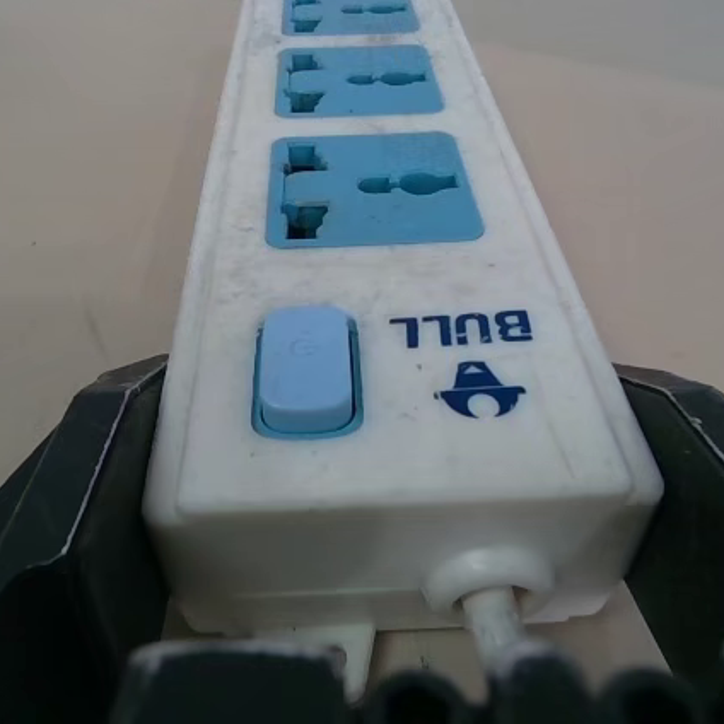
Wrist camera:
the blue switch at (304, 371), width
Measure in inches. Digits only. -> 0.5
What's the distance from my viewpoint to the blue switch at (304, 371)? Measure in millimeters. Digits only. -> 75
